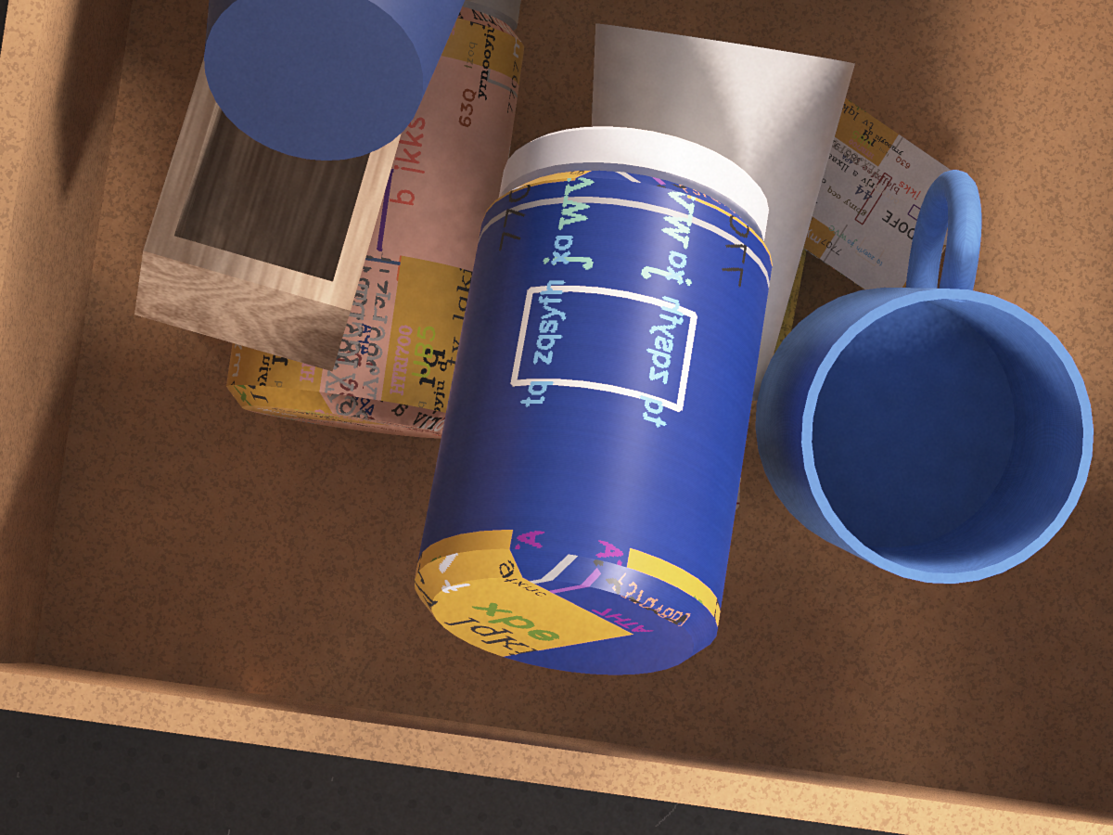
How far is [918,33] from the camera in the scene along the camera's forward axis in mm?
1154

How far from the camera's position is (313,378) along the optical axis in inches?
41.87

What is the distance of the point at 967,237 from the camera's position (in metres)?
0.984

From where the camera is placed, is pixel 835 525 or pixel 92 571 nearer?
pixel 835 525

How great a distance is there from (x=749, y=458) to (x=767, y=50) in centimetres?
17.2

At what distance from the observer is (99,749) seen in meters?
1.138

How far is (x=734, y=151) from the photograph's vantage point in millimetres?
1033

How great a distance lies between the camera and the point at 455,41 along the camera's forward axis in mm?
1075

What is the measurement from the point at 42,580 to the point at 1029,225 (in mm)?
360

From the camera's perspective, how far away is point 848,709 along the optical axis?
113.7 cm

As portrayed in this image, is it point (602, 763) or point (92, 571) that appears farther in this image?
point (92, 571)

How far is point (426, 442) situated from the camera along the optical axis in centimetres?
114.3

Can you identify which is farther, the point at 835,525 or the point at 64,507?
the point at 64,507

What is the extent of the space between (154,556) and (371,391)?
4.86 inches

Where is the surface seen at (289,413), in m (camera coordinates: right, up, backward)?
(-0.088, 0.001, -1.096)

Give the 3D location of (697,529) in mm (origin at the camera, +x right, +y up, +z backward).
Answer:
(39, -31, -934)

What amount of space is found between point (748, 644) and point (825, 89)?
205 millimetres

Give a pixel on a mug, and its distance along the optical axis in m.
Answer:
(927, 415), 1.068 m
